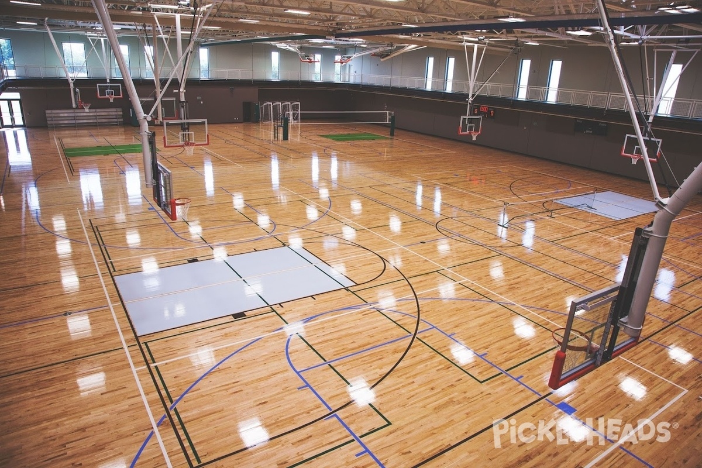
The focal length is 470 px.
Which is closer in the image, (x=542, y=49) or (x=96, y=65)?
(x=542, y=49)

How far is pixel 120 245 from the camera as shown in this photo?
13.5 metres

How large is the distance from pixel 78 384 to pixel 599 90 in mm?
29434

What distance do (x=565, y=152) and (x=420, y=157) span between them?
29.1 ft

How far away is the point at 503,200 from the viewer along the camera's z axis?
1989 cm

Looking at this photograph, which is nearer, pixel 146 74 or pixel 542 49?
pixel 542 49

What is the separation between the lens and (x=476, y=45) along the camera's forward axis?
25.3 m

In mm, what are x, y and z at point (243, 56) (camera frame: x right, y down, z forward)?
(-9854, -16298, 43469)

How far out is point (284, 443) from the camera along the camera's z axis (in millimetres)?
6797

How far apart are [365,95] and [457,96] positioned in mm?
13369

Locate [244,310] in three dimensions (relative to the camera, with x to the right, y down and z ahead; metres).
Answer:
(-2.32, 1.67, 10.36)

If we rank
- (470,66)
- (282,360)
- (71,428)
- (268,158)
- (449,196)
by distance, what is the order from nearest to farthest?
(71,428), (282,360), (449,196), (268,158), (470,66)

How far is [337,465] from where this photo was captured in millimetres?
6445

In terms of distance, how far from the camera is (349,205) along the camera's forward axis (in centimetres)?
1814

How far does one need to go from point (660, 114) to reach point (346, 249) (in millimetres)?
18580

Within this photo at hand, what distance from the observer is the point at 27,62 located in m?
35.2

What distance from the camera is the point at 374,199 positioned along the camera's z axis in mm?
19203

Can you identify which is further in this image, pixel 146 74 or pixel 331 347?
pixel 146 74

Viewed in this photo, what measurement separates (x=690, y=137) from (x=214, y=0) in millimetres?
22614

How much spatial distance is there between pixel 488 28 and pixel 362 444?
1629 centimetres

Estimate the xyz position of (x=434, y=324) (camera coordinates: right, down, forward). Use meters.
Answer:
(1.80, 1.95, 10.15)

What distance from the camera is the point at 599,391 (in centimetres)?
827

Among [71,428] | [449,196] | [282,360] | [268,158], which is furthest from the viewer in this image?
[268,158]
